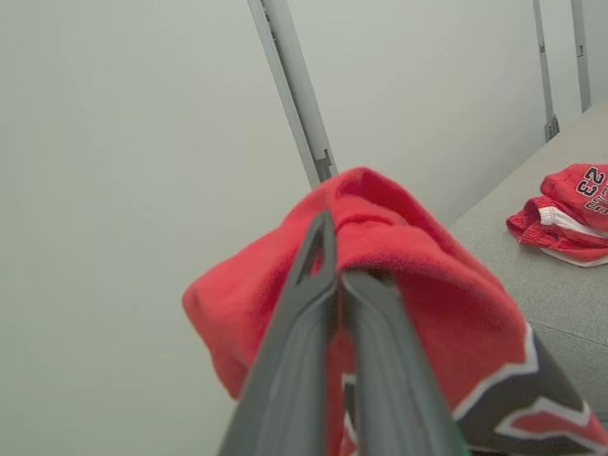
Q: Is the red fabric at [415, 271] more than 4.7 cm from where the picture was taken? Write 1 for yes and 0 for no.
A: 1
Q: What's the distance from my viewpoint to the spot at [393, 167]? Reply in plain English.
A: Somewhere near 90.7 cm.
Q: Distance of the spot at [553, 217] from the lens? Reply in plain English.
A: Around 46.2 cm.
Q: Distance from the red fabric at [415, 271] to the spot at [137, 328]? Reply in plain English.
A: It's about 61.1 cm.
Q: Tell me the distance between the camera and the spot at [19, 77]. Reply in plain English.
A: Estimated at 48.8 cm.
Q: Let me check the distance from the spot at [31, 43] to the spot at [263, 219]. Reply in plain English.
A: approx 40.0 cm
